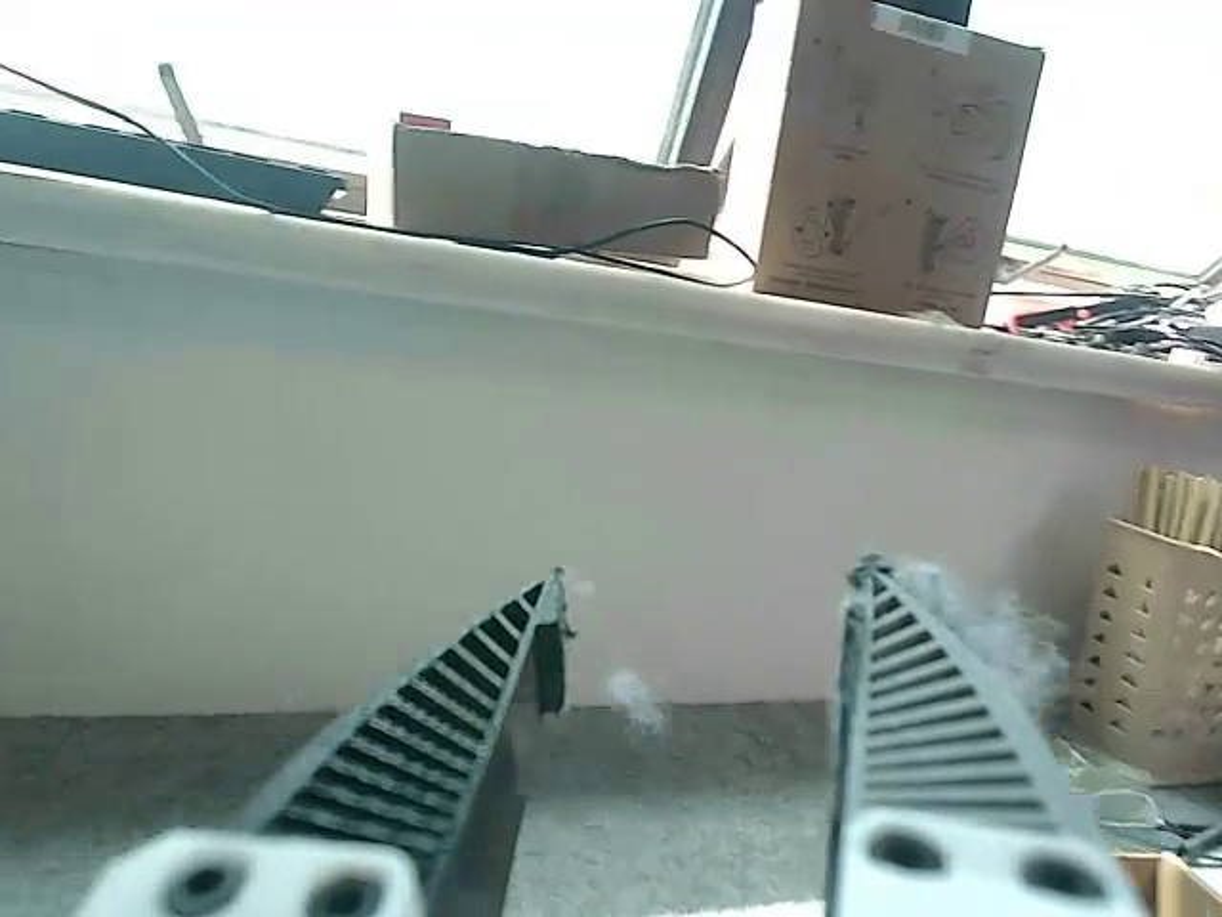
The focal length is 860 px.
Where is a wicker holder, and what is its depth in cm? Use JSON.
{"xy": [1156, 621], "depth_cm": 54.7}
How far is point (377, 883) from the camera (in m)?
0.07
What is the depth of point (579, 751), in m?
0.49
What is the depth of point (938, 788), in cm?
8.5
